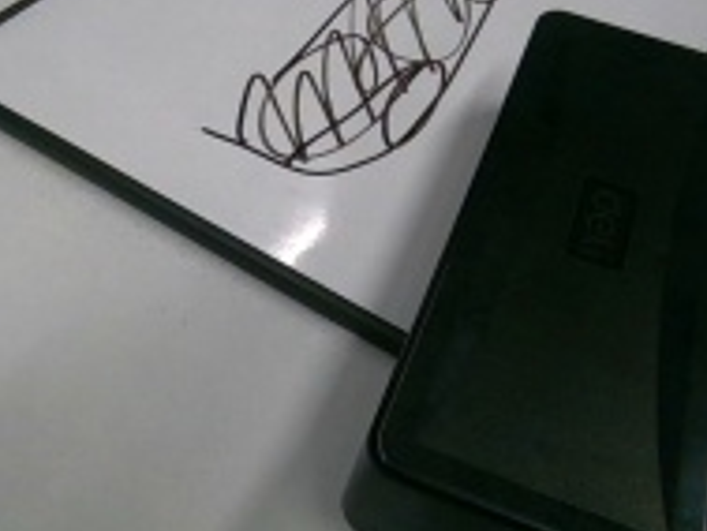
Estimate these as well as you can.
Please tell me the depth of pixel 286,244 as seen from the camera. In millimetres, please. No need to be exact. 172 millimeters
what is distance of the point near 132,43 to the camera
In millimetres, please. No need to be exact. 208 millimeters
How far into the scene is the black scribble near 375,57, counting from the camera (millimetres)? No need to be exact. 216 millimeters
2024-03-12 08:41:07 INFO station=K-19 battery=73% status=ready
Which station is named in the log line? The station in the log line is K-19.
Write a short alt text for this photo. Black block beside scribbles on white board
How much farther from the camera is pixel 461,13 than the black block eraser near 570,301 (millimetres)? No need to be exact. 99 millimeters
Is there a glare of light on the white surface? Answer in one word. Yes
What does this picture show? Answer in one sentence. A black block-shaped object with rounded corners sits over the edge of a white, dark-rimmed board that has looping black marker lines on it.
